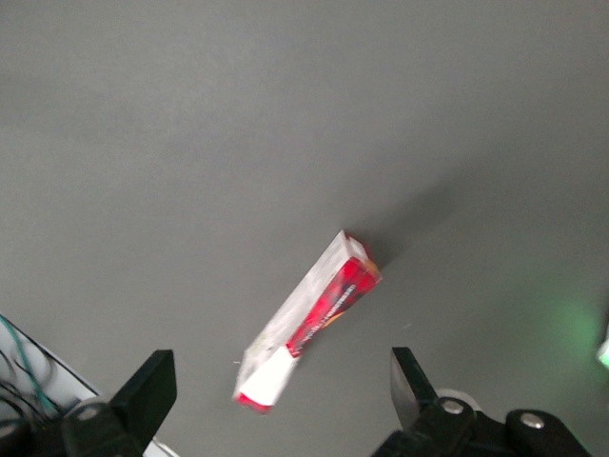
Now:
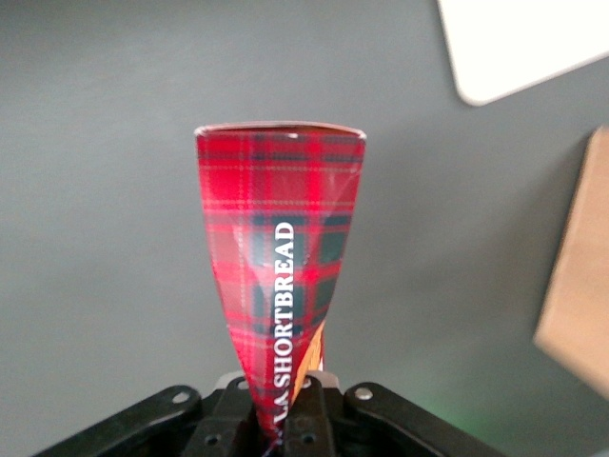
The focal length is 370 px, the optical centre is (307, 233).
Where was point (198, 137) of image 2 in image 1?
moved
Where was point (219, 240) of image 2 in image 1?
moved
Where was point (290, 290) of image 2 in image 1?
moved
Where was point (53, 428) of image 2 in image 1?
[241, 332]
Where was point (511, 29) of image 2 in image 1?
out of view
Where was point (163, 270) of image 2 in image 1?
[309, 100]
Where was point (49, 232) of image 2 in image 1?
[178, 88]
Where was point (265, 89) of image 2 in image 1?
out of view
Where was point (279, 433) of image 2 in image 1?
on the gripper
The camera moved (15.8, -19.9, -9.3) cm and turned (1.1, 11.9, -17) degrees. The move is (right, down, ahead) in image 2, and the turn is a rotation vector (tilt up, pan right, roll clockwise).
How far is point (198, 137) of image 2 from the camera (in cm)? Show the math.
Match in image 1: it moved, so can't triangulate
Estimated depth ≈ 8.7 cm
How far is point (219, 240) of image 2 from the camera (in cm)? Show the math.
Match in image 1: it moved, so can't triangulate
Estimated depth ≈ 9.2 cm
